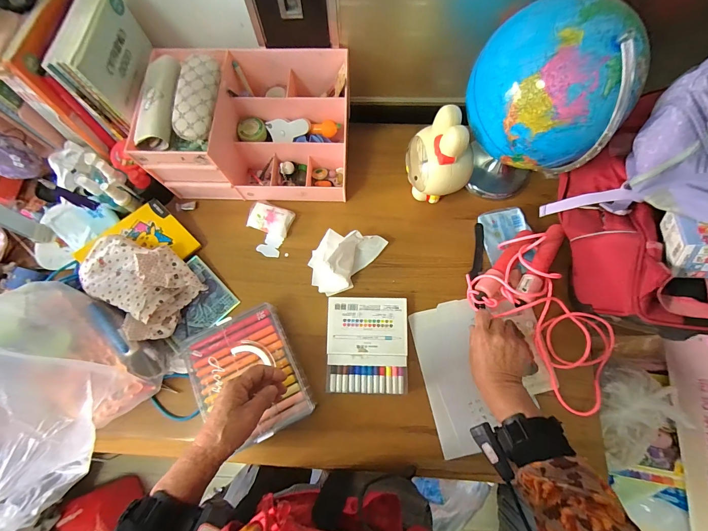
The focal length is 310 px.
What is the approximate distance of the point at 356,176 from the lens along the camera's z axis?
663mm

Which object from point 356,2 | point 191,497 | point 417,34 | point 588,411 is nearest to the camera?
point 191,497

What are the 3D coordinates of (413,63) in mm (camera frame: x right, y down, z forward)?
(129, -444, 683)

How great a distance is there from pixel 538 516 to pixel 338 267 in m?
0.416

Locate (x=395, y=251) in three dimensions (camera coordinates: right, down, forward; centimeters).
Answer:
(8.1, -2.7, 61.1)

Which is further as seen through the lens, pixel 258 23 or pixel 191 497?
pixel 258 23

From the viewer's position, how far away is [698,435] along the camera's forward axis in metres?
0.551

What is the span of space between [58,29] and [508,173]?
808mm

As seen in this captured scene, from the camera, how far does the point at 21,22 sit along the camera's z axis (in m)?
0.472

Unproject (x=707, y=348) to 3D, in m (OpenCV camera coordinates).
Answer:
(0.618, 0.146, 0.545)

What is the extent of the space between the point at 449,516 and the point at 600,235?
98.6cm

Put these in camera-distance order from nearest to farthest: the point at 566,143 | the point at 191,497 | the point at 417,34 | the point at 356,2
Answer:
1. the point at 191,497
2. the point at 566,143
3. the point at 356,2
4. the point at 417,34

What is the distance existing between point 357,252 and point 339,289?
89 millimetres

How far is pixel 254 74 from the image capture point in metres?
0.610

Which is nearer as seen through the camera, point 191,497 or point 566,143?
point 191,497

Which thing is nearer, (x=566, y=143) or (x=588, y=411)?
(x=566, y=143)

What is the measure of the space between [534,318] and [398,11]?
0.647 m

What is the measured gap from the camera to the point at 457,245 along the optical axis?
61.5 cm

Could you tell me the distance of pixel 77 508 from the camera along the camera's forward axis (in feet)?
3.480

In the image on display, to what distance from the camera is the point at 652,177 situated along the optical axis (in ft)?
1.326

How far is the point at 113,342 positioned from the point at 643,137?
0.811 metres

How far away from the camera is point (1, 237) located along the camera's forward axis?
0.624 m

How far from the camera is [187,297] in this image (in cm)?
58.9
